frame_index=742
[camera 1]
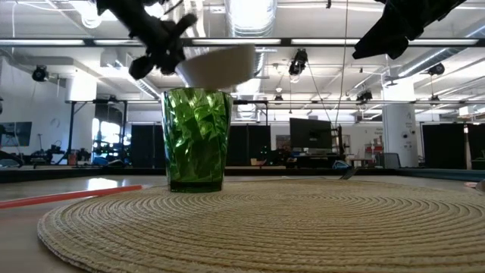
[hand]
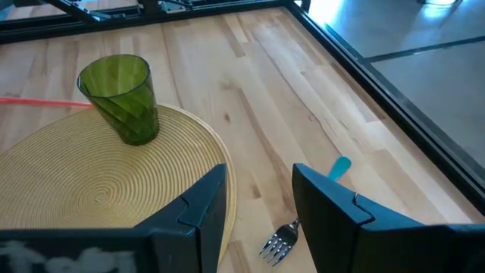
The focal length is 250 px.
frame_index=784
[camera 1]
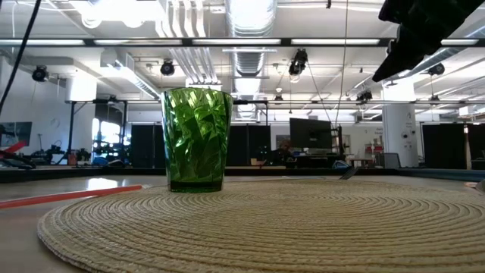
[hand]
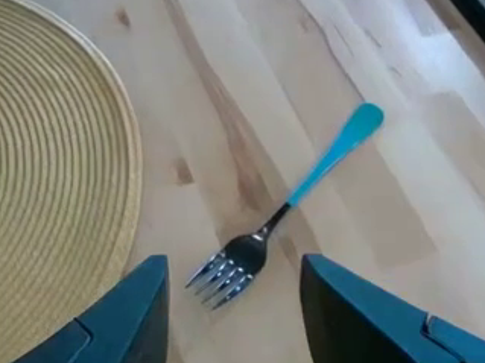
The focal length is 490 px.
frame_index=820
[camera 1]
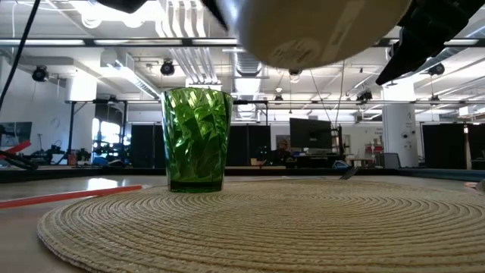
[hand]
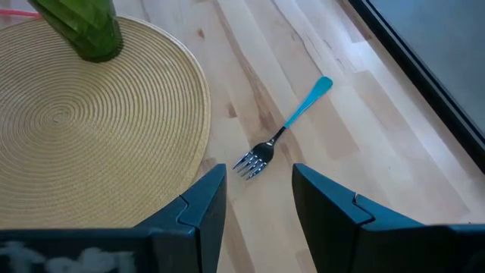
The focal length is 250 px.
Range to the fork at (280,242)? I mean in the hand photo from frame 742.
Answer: 29.9 cm
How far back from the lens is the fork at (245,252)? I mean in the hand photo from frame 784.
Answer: 30.1 cm
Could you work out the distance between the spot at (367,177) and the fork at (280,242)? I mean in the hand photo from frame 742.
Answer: 16.4 cm
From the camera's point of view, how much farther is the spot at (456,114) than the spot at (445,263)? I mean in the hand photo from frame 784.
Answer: 6.1 cm
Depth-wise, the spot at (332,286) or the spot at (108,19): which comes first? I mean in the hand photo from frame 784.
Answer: the spot at (332,286)
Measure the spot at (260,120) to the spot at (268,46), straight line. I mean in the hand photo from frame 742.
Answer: 22.8 cm
